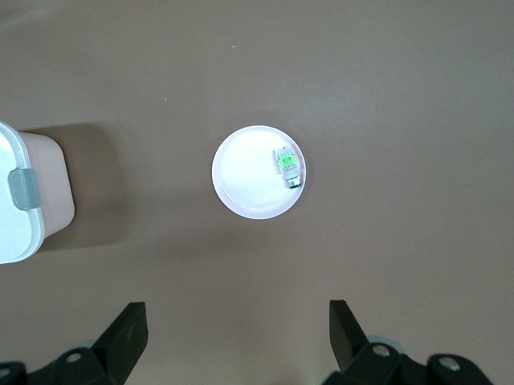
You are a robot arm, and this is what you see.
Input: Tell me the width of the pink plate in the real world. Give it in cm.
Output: 18.6
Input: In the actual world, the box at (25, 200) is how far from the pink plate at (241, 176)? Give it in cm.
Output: 36.4
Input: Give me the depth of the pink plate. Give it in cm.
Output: 62.3
